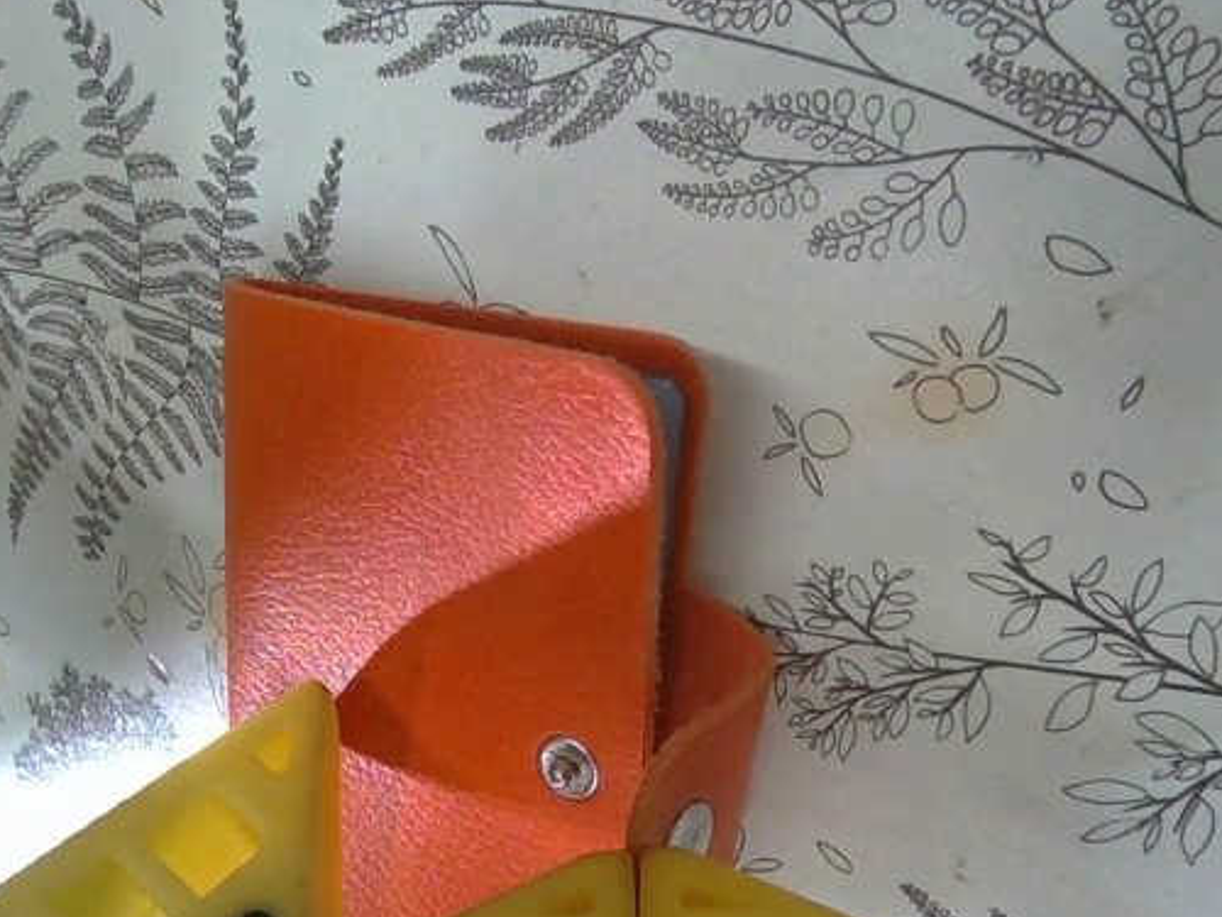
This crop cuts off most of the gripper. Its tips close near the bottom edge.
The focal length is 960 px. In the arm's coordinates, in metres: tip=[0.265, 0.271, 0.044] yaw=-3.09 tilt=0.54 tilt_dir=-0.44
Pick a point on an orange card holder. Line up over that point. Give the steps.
Orange card holder: pixel (460, 512)
Going straight down, the gripper lands at: (714, 808)
Error right in the image ≈ -0.029 m
Error up in the image ≈ 0.035 m
Image right, in the arm's axes = (cos(yaw), sin(yaw)) = (cos(-3.09), sin(-3.09)) = (-0.999, -0.052)
Image up, in the arm's axes = (-sin(yaw), cos(yaw)) = (0.052, -0.999)
Move = error right × image right + error up × image up = -0.029 × (-0.999, -0.052) + 0.035 × (0.052, -0.999) = (0.031, -0.033) m
New position = tip + move = (0.265, 0.271) + (0.031, -0.033) = (0.296, 0.238) m
Distance to move = √(0.031² + (-0.033)²) = 0.045 m
Lined up to begin with (within 0.02 m)? 0.045 ≥ 0.02, so no
